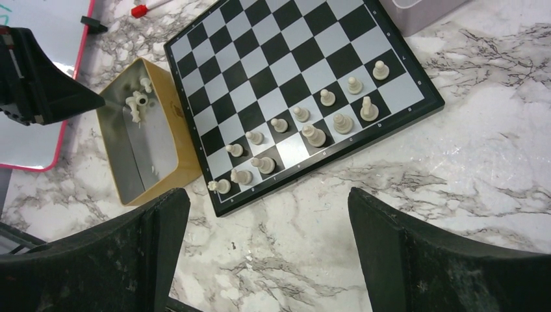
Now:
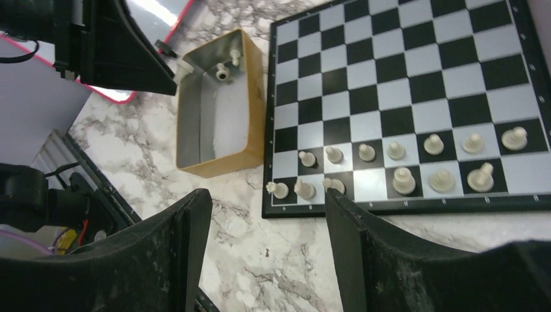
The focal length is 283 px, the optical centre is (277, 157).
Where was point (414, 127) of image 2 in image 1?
[309, 89]
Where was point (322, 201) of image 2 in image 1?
[260, 180]
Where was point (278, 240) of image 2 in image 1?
[238, 230]
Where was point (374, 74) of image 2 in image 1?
[264, 58]
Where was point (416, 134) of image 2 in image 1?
[312, 95]
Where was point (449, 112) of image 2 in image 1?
[330, 68]
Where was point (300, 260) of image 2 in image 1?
[262, 238]
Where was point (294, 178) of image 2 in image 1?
[230, 170]
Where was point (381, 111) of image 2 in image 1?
[279, 87]
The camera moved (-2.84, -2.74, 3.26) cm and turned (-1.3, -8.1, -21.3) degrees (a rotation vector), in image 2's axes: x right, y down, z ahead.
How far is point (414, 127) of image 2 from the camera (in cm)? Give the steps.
In image 1: (309, 89)
Lens distortion: small
Without the rotation = (309, 89) rotated by (1.3, 8.1, 21.3) degrees = (375, 104)
Disparity in x = 375 - 414 = -39 px
Pixels from centre = 375 - 277 = 98 px
Depth = (focal length * move right - pixels from centre * move ahead) / disparity = (283 * (-2.84) - 98 * 3.26) / (-39) = (-803.72 - 319.48) / (-39) = -1123.2 / (-39) = 28.8 cm
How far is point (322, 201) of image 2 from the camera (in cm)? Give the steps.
In image 1: (260, 180)
Lens distortion: small
Without the rotation = (260, 180) rotated by (1.3, 8.1, 21.3) degrees = (293, 173)
Disparity in x = 293 - 322 = -29 px
Pixels from centre = 293 - 277 = 16 px
Depth = (focal length * move right - pixels from centre * move ahead) / disparity = (283 * (-2.84) - 16 * 3.26) / (-29) = (-803.72 - 52.16) / (-29) = -855.88 / (-29) = 29.5 cm
